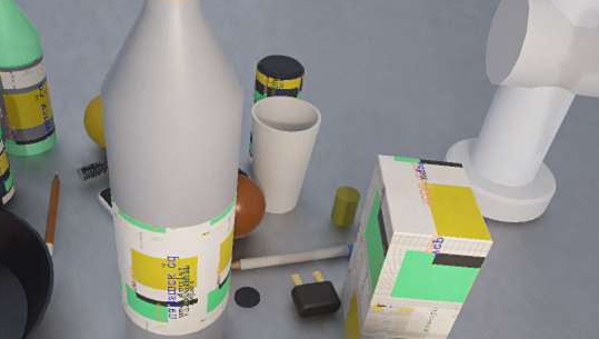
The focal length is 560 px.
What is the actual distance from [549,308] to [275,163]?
312 mm

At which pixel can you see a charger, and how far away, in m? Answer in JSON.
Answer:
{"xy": [315, 297], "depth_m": 0.510}

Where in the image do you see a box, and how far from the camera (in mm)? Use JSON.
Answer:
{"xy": [412, 255], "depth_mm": 388}

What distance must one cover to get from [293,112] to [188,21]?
303 mm

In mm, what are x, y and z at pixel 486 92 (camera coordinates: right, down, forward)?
(304, -124, 930)

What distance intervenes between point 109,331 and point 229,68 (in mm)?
267

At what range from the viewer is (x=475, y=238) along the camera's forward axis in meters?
0.381

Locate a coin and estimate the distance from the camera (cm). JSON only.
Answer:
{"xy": [247, 297], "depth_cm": 52.0}

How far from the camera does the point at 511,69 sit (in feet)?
1.865

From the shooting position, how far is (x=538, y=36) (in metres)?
0.547

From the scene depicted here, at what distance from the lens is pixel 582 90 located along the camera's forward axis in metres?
0.589

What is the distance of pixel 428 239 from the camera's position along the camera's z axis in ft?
1.244

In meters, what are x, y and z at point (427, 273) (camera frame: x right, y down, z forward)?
(0.091, 0.075, 0.399)

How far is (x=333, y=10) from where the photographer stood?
1.136 m

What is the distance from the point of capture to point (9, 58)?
57.7cm

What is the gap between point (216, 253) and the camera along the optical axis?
0.400 metres
